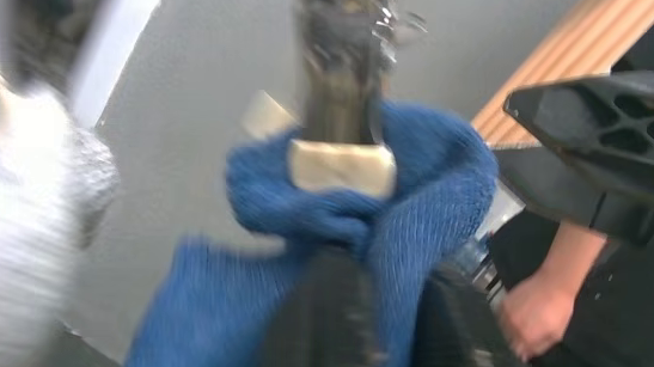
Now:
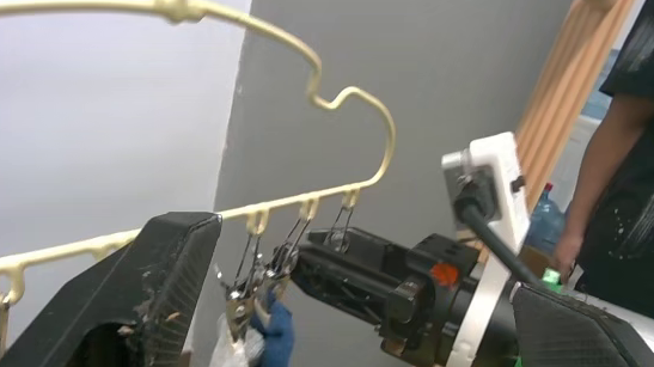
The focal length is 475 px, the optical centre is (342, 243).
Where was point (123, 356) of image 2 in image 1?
on the gripper
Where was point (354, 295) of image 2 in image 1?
moved
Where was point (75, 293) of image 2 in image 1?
on the gripper
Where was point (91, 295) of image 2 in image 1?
on the gripper
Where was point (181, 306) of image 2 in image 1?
on the gripper
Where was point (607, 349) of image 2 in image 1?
on the gripper
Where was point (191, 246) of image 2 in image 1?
on the gripper
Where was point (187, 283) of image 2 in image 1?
on the gripper
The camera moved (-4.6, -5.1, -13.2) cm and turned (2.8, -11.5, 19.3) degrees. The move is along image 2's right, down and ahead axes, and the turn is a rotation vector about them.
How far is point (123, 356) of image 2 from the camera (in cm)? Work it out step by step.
In image 1: it moves with the camera, so can't triangulate
Depth ≈ 6.4 cm
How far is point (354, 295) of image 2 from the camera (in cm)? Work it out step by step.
In image 1: it moved, so can't triangulate
Depth ≈ 23.8 cm
